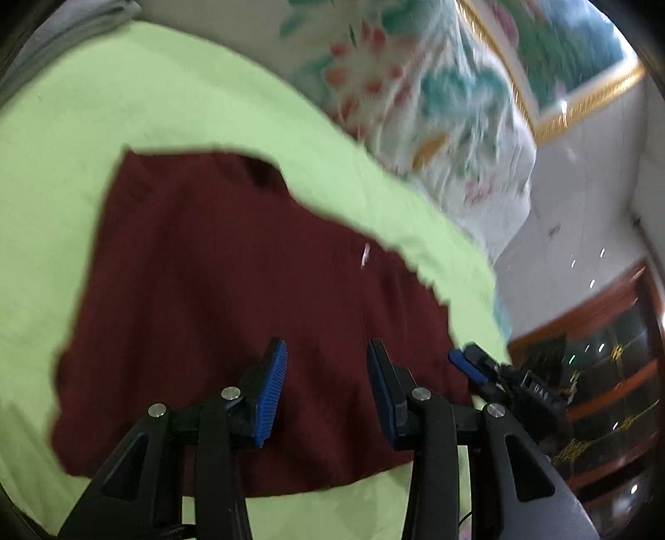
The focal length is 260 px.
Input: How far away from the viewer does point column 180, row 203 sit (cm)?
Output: roughly 16 centimeters
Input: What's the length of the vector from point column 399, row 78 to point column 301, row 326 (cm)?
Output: roughly 42 centimeters
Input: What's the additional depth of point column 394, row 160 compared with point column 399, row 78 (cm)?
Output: roughly 17 centimeters
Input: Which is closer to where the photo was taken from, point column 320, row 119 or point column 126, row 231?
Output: point column 126, row 231
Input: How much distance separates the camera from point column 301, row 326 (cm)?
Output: roughly 19 centimeters
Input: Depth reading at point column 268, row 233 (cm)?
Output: roughly 21 centimeters
